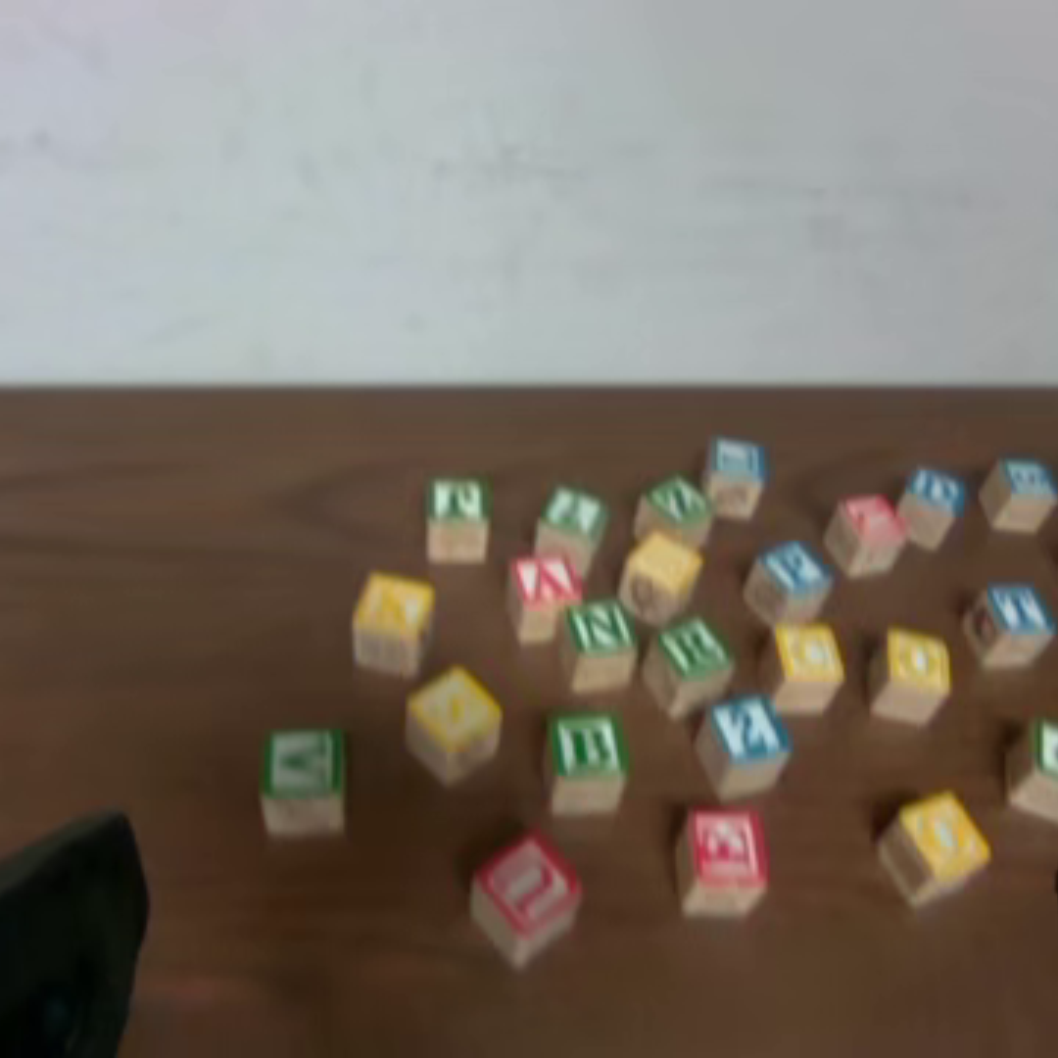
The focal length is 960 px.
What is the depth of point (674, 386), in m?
0.631
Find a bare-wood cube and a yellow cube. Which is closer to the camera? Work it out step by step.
Bare-wood cube: at (865, 539), depth ≈ 51.7 cm
Yellow cube: at (395, 601), depth ≈ 43.8 cm
Compare the depths: 43.8 < 51.7
Closer: yellow cube
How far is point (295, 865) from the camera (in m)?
0.379
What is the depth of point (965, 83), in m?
0.518
